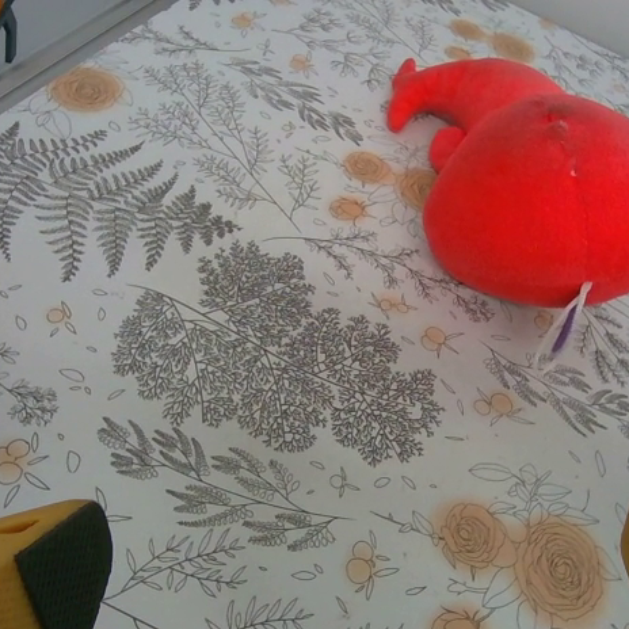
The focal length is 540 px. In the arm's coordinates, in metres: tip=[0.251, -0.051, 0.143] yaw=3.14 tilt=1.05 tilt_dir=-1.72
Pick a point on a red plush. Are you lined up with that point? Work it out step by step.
Red plush: pixel (541, 190)
Going straight down, the gripper lands at: (282, 608)
Error right in the image ≈ 0.092 m
Error up in the image ≈ 0.152 m
Image right, in the arm's axes = (cos(yaw), sin(yaw)) = (cos(3.14), sin(3.14)) = (-1.000, 0.002)
Image up, in the arm's axes = (-sin(yaw), cos(yaw)) = (-0.002, -1.000)
Move = error right × image right + error up × image up = 0.092 × (-1.000, 0.002) + 0.152 × (-0.002, -1.000) = (-0.092, -0.152) m
Target = tip + move = (0.251, -0.051) + (-0.092, -0.152) = (0.159, -0.203) m
Length of the move = √((-0.092)² + (-0.152)²) = 0.178 m
Lined up (within 0.02 m)? 0.178 ≥ 0.02, so no
